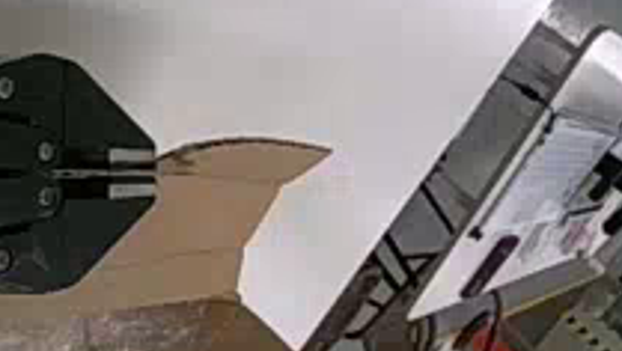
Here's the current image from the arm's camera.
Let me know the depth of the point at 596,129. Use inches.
42.5 in.
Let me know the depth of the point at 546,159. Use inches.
40.5 in.
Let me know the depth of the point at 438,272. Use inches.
42.4 in.
